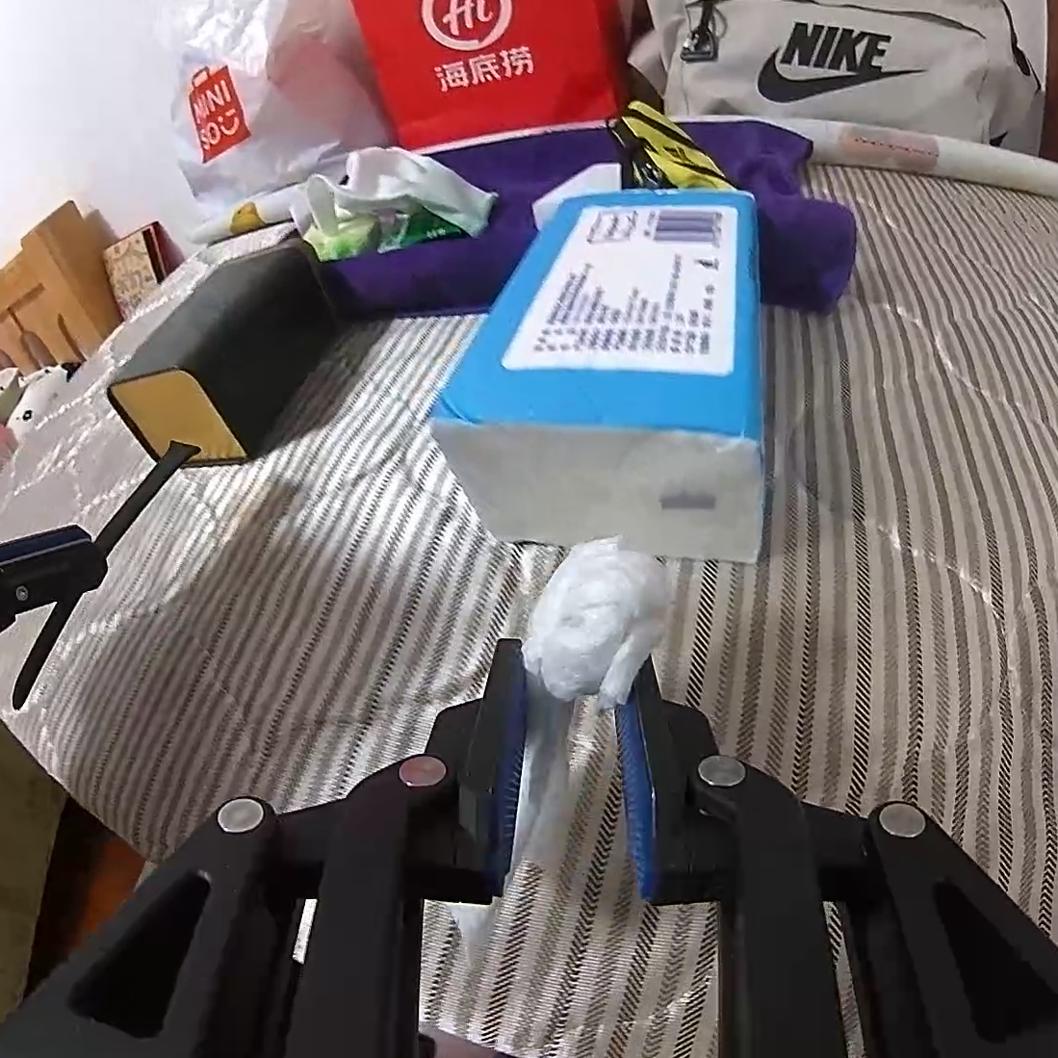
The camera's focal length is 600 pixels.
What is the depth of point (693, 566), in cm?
17.9
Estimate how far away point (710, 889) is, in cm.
6.4
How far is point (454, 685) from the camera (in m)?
0.170
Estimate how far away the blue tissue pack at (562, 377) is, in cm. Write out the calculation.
True size ≈ 8.8 cm
Endpoints: (446, 380), (765, 374)
Apparent size = √((765 - 446)² + (380 - 374)²) = 319 px
Distance from the camera = focal length · true size / apparent size = 600 · 8.8 / 319 = 16.6 cm
